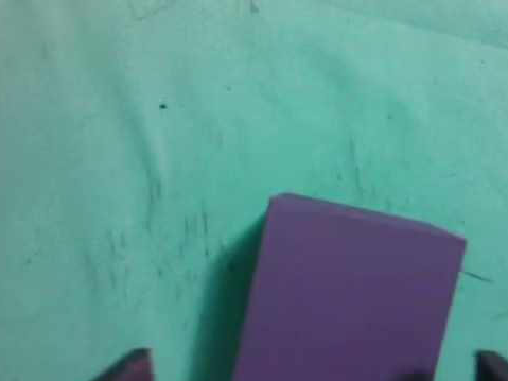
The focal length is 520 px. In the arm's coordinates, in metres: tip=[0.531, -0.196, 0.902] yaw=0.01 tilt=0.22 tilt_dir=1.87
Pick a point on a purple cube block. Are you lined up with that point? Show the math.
Purple cube block: at (352, 291)
Going straight down, the gripper lands at: (312, 312)
Error right in the picture: about 0.011 m
Error up in the picture: about 0.006 m
Picture right, in the arm's axes = (cos(yaw), sin(yaw)) = (cos(0.01), sin(0.01)) = (1.000, 0.010)
Picture up, in the arm's axes = (-sin(yaw), cos(yaw)) = (-0.010, 1.000)
Move = error right * picture right + error up * picture up = 0.011 * (1.000, 0.010) + 0.006 * (-0.010, 1.000) = (0.011, 0.006) m
New position = tip + move = (0.531, -0.196) + (0.011, 0.006) = (0.542, -0.190) m
Length of the move = sqrt(0.011^2 + 0.006^2) = 0.013 m
Lined up (within 0.02 m)? 0.013 < 0.02, so yes
